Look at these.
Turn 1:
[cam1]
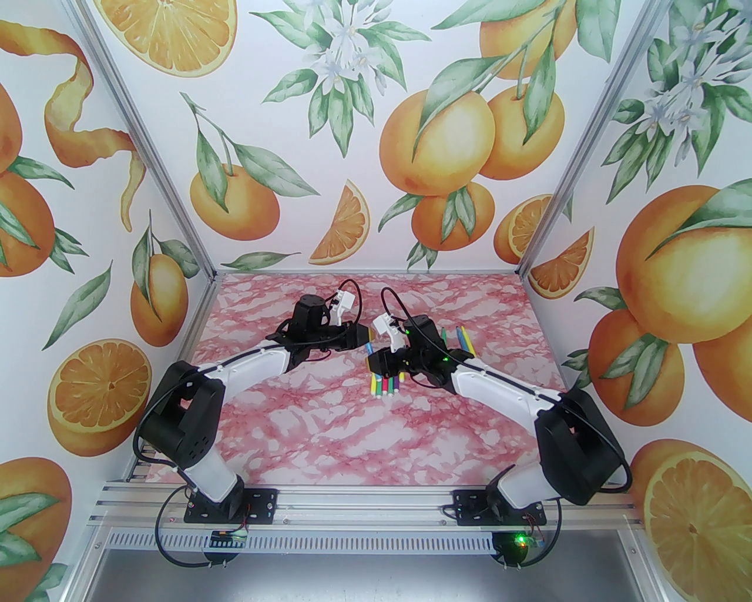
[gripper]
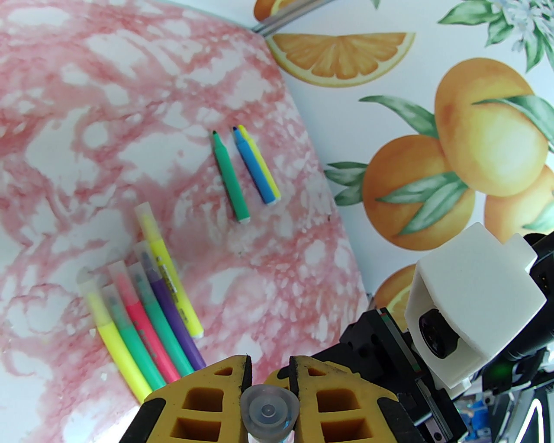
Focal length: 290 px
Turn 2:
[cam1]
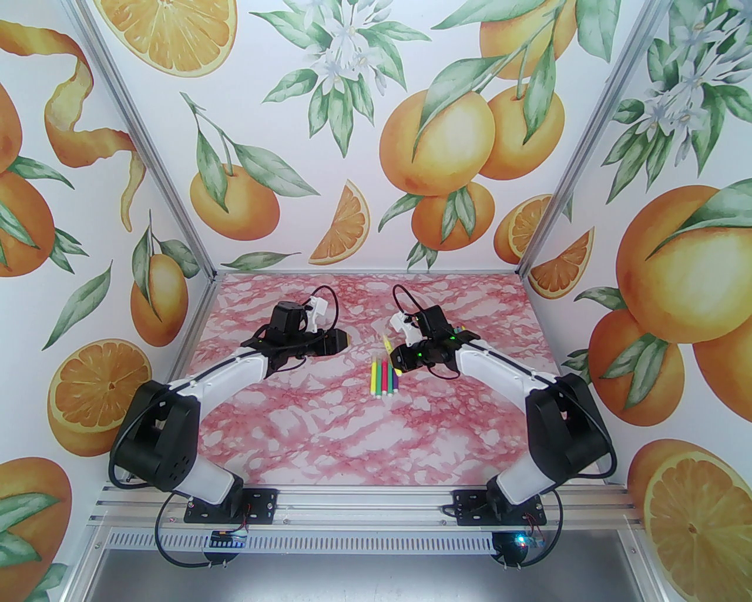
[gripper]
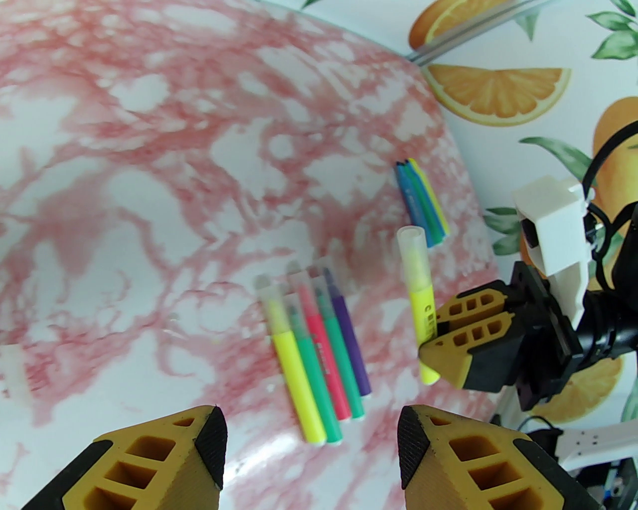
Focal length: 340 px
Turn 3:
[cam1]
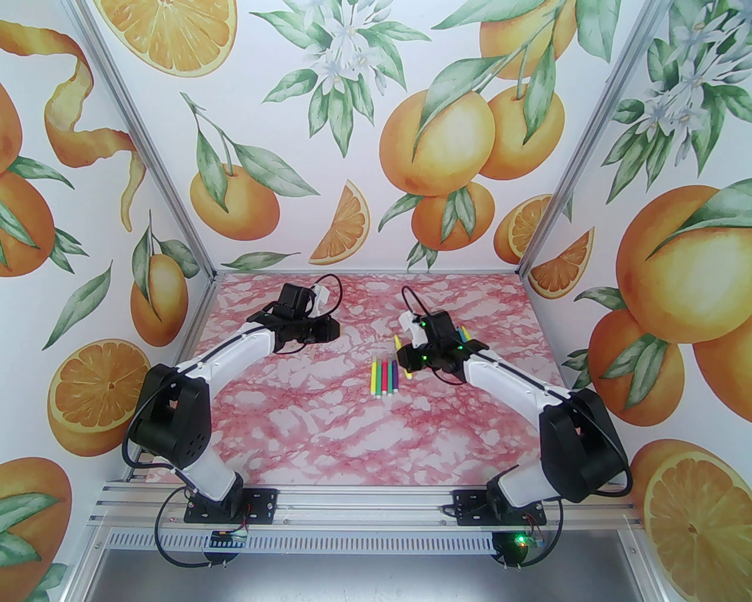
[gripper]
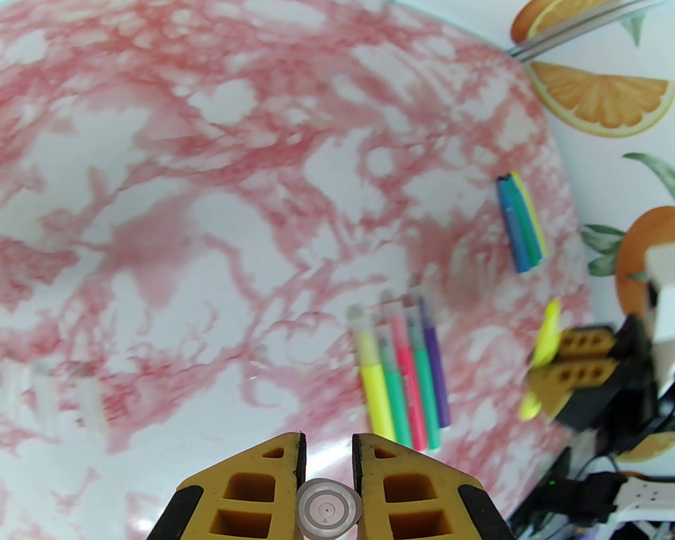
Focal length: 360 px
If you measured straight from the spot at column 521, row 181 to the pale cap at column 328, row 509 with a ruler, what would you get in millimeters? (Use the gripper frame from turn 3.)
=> about 477mm
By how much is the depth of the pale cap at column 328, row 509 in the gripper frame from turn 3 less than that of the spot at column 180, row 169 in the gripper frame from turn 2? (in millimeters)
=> 168mm
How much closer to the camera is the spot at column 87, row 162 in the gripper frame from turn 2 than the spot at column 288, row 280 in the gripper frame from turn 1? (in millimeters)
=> 234mm
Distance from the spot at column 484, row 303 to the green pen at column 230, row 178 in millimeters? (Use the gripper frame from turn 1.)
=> about 315mm
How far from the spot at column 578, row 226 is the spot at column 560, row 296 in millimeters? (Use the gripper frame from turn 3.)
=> about 189mm
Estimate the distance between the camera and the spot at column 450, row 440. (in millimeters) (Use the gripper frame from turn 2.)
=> about 67mm
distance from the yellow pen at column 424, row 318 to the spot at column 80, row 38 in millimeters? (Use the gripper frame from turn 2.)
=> about 344mm
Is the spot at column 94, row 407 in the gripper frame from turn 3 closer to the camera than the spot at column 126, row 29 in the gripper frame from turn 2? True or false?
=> true
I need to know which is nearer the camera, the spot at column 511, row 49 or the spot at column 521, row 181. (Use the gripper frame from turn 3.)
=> the spot at column 521, row 181
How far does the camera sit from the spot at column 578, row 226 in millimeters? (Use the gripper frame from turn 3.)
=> about 533mm
